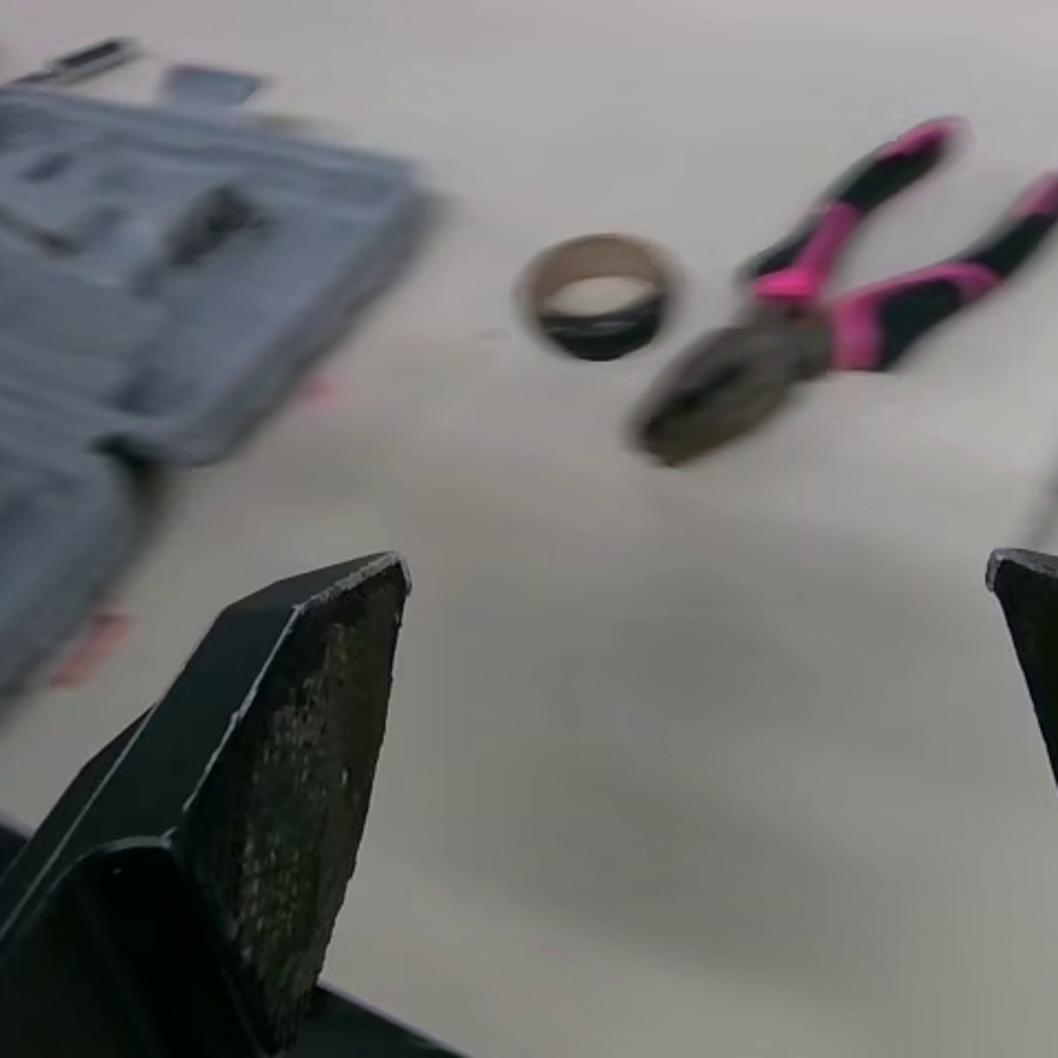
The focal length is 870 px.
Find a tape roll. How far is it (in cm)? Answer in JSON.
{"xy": [594, 336], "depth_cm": 23.1}
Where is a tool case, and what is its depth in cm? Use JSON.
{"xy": [133, 274], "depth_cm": 25.4}
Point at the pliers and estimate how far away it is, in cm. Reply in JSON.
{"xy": [739, 373], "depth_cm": 21.2}
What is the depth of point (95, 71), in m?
0.347
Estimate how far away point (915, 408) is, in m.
0.210
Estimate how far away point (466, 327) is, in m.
0.241
